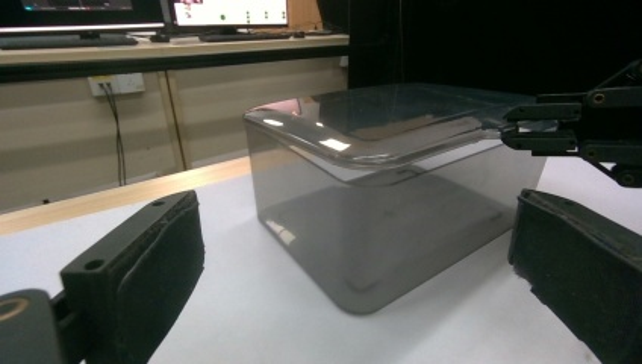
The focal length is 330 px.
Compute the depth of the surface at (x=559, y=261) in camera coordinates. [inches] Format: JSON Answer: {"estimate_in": 3.0}
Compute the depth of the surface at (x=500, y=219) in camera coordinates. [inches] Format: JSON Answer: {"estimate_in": 10.7}
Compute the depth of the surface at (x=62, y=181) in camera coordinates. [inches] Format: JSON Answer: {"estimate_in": 47.6}
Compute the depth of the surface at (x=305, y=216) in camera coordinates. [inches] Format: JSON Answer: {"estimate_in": 8.9}
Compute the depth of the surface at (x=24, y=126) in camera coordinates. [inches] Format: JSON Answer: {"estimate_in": 42.8}
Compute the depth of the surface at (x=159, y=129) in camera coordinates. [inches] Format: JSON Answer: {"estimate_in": 53.1}
